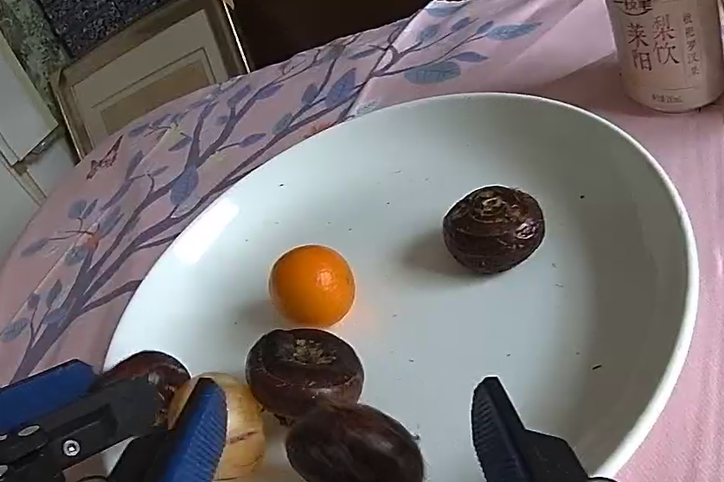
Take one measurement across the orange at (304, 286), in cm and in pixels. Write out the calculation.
Actual size ≈ 3.6 cm
Edge pixels: (269, 286), (355, 286)
Size in the image = 355 - 269 = 86 px
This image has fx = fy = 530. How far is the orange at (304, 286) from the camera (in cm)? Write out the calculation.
Distance = focal length × actual size / size in the image = 530 × 3.6 / 86 = 22.2 cm
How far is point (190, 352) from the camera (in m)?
0.259
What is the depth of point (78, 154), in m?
1.484
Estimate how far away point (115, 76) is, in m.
1.256
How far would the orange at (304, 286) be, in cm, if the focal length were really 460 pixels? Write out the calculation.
Distance = focal length × actual size / size in the image = 460 × 3.6 / 86 = 19.3 cm
